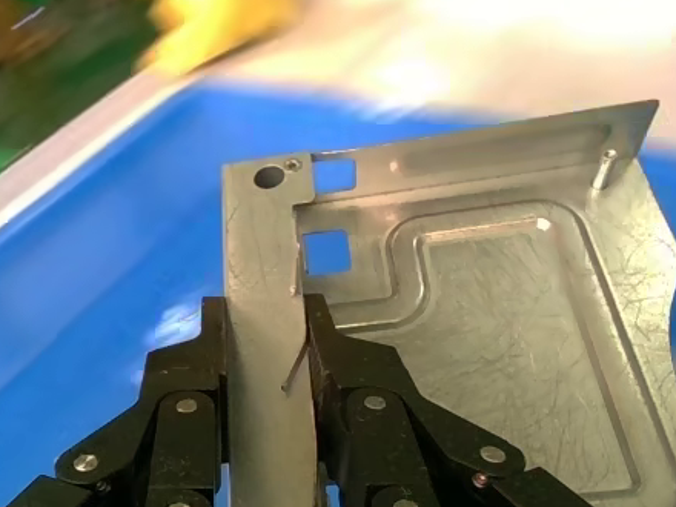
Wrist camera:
Estimate the extra distance from the camera to the surface at (510, 6) compared with the surface at (180, 389). Give it in inches. No need to be exact.
16 inches, approximately.

Tell me which of the surface at (263, 501) and the surface at (515, 91) sits nearer to the lens.
The nearer one is the surface at (263, 501).

The surface at (492, 68) — depth? Give it in inches. No need to be exact.
Maybe 20 inches.

Taking depth into account, what's the distance between the surface at (492, 68) and the surface at (180, 389)? Give it in inches. No need to be exact.
The distance is about 17 inches.

The surface at (515, 91) from the surface at (421, 166), distance? Give it in inches. No need to be exact.
12 inches

Estimate how far from the lens the surface at (421, 166) is. Give it in inches. No need to be exact.
The camera is 8 inches from the surface at (421, 166).

Compute the depth of the surface at (672, 96) in camera coordinates. Give it in inches. No need to be exact.
About 18 inches.

